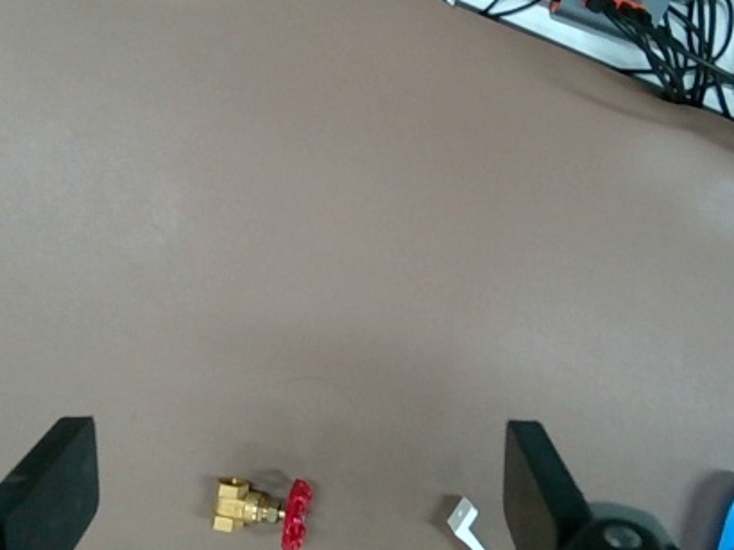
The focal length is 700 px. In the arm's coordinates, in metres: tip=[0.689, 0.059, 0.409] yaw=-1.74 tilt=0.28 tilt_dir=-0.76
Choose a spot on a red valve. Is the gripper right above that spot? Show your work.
Red valve: pixel (299, 497)
Spot straight below the gripper: (253, 346)
Gap right in the picture ≈ 0.033 m
Gap up in the picture ≈ -0.111 m
Picture right, in the arm's axes = (cos(yaw), sin(yaw)) = (cos(-1.74), sin(-1.74)) = (-0.168, -0.986)
Picture up, in the arm's axes = (-sin(yaw), cos(yaw)) = (0.986, -0.168)
Move = gap right · picture right + gap up · picture up = 0.033 · (-0.168, -0.986) + (-0.111) · (0.986, -0.168) = (-0.115, -0.014) m
Target = tip + move = (0.689, 0.059) + (-0.115, -0.014) = (0.574, 0.045) m
Distance to move = √((-0.115)² + (-0.014)²) = 0.116 m
Lined up (within 0.02 m)? 0.116 ≥ 0.02, so no
